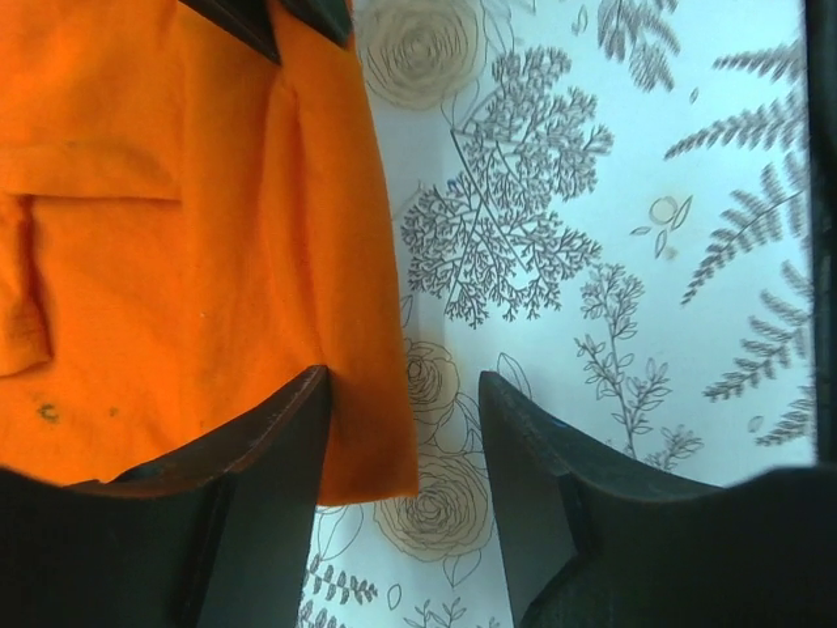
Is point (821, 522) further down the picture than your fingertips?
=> Yes.
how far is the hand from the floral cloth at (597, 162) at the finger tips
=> Roughly 3.4 in.
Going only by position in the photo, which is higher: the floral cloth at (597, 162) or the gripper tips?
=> The floral cloth at (597, 162).
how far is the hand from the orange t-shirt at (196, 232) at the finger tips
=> Roughly 2.9 in.
